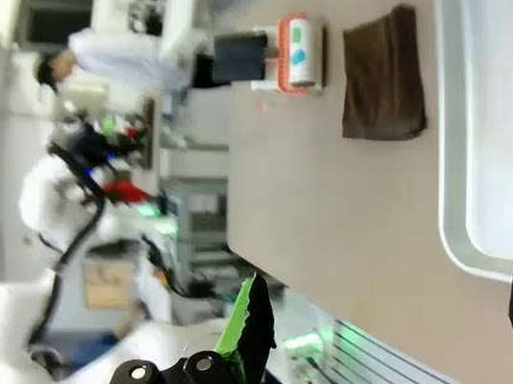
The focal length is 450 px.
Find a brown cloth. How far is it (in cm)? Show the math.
Pixel: (385, 100)
Endpoints: (385, 16), (385, 139)
Size in the image = 139 − 16 = 123 px
Actual size ≈ 15.7 cm
Depth = focal length × actual size / size in the image = 450 × 15.7 / 123 = 57.4 cm
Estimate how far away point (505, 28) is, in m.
0.392
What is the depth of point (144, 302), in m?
2.878
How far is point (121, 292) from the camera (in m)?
2.942
